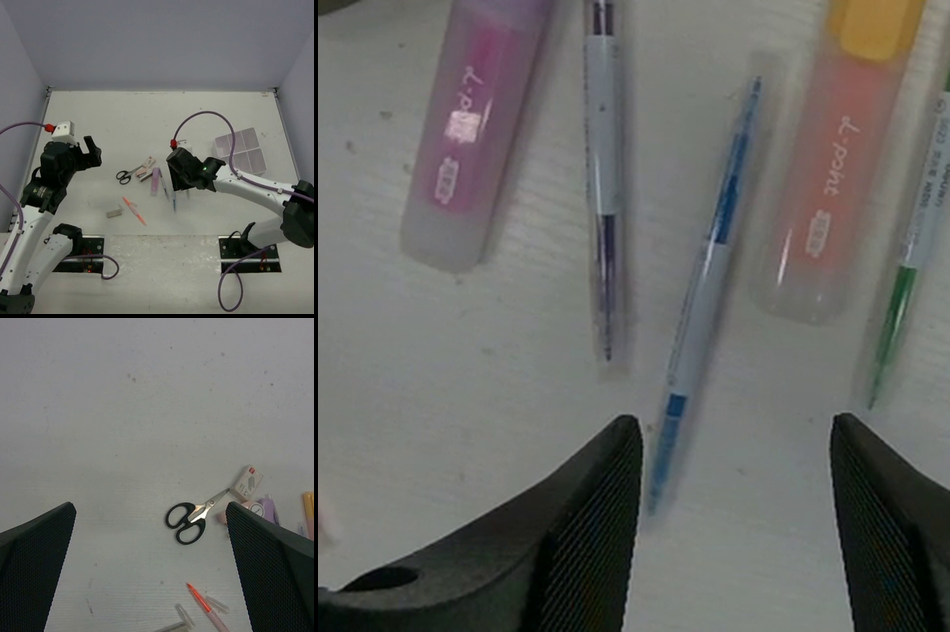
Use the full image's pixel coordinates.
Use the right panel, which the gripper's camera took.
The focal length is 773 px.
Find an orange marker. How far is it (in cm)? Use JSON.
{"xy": [854, 103], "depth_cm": 20.0}
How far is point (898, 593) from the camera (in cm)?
8.7
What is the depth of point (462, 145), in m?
0.209
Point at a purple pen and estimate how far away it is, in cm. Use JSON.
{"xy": [600, 103], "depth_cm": 21.2}
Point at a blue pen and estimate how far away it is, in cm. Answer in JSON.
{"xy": [703, 286], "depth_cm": 22.6}
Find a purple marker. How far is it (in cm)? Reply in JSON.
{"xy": [493, 51], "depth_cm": 20.0}
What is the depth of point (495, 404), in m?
0.247
